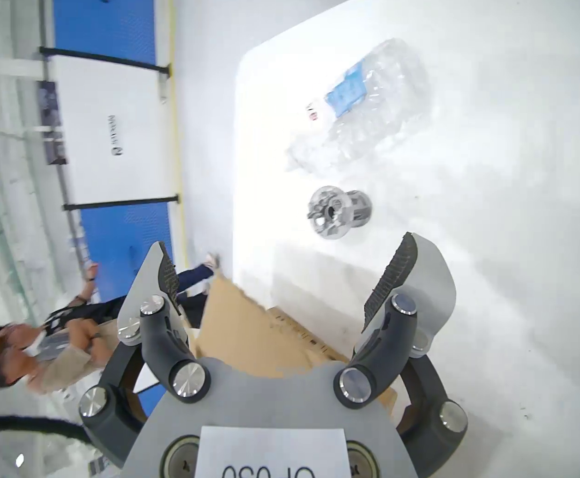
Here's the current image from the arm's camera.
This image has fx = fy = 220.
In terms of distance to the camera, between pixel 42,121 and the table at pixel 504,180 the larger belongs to pixel 42,121.
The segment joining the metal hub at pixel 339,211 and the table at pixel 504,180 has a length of 13.5 centimetres.
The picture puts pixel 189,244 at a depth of 273.2 centimetres.
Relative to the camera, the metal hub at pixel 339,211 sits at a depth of 22.1 centimetres.
